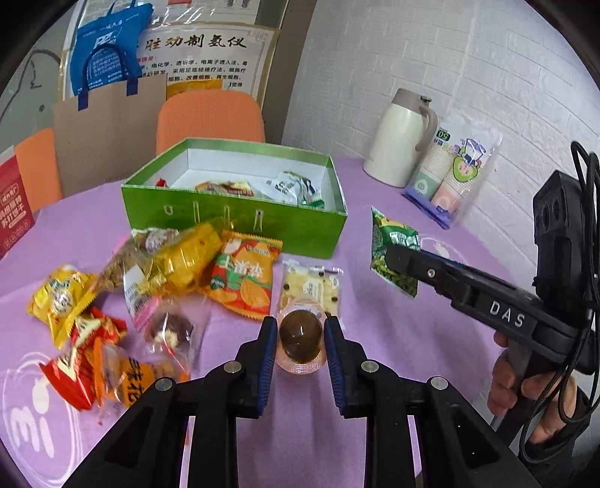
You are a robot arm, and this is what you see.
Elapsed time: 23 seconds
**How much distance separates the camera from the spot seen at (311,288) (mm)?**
Approximately 232 millimeters

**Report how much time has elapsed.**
23 seconds

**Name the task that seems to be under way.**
sorting or packing snacks

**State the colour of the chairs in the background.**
The chairs are orange.

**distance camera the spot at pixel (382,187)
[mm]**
Approximately 516 millimeters

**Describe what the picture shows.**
Two hand-held grippers work over a table with a pile of wrapped snacks and an open box, with a jug and chairs behind.

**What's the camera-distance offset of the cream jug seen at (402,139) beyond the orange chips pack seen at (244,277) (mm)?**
Approximately 234 millimeters

